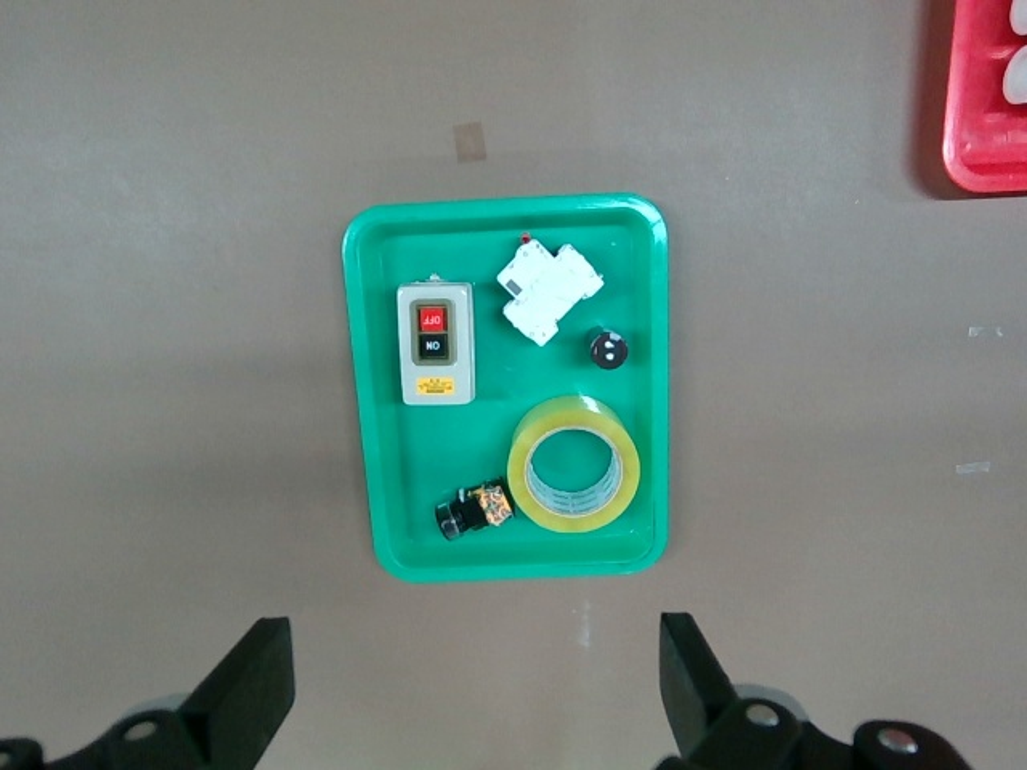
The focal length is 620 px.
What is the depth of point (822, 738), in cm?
10.6
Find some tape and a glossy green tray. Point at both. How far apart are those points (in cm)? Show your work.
Tape: pixel (554, 509), depth ~ 53.6 cm
Glossy green tray: pixel (422, 449), depth ~ 56.5 cm
Difference in the image plane ~ 12.7 cm
Depth difference = 56.5 - 53.6 = 2.9 cm
Straight-line distance = sqrt(difference in the image plane**2 + depth difference**2) = sqrt(12.7**2 + 2.9**2) = 13.0 cm
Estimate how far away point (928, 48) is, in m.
0.49
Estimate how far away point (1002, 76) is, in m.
0.49
